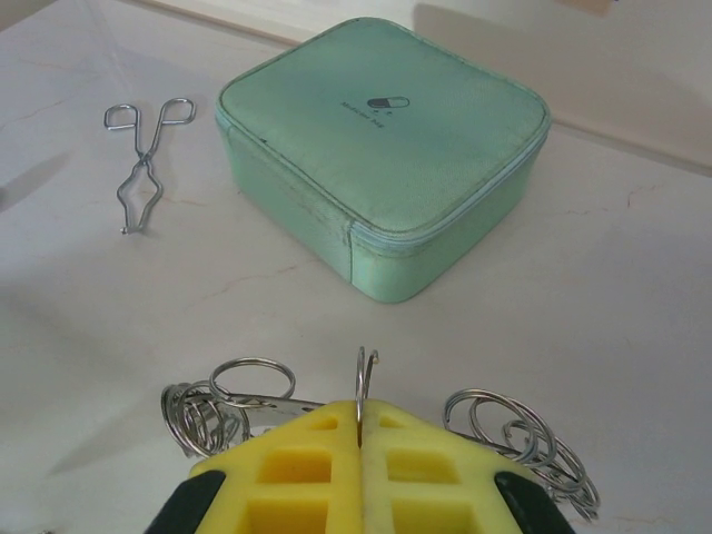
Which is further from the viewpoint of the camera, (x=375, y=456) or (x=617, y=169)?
(x=617, y=169)

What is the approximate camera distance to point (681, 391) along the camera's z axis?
0.339 m

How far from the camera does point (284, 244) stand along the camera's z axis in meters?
0.417

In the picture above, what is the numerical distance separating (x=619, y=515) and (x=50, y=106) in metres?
0.704

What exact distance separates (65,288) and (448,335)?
342mm

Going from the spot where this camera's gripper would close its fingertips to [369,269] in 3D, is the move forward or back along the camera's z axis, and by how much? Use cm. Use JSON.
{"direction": "forward", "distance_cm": 25.2}

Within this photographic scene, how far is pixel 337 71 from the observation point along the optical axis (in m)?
0.418

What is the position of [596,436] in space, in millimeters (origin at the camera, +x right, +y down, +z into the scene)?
(180, 125, 320)

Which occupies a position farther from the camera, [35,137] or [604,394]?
[35,137]

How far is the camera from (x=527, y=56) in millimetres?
499

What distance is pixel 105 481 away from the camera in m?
0.303

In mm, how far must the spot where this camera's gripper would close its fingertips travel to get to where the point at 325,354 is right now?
266

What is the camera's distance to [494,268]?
1.318ft

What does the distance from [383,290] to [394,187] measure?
8.6 centimetres

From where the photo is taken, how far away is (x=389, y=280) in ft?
1.143

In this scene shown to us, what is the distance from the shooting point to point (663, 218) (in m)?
0.435

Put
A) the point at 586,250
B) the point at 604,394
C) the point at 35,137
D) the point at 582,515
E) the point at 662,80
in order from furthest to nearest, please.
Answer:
1. the point at 35,137
2. the point at 662,80
3. the point at 586,250
4. the point at 604,394
5. the point at 582,515

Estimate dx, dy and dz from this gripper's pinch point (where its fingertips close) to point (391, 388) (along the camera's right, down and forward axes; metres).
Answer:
(0.028, 0.061, 0.246)

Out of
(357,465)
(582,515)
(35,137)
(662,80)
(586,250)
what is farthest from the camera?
(35,137)

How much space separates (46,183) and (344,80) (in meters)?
0.334

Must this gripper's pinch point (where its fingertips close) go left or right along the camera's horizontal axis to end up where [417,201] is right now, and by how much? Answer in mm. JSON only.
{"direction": "right", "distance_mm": 46}

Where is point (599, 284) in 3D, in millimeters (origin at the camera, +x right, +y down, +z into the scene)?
(222, 16, 393)

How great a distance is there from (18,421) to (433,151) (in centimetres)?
38.2

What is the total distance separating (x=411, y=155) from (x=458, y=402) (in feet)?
0.648

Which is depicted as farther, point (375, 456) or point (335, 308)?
point (335, 308)

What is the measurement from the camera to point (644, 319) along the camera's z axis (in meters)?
0.373

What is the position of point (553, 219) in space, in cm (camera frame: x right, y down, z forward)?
(19.9, -4.7, 43.4)
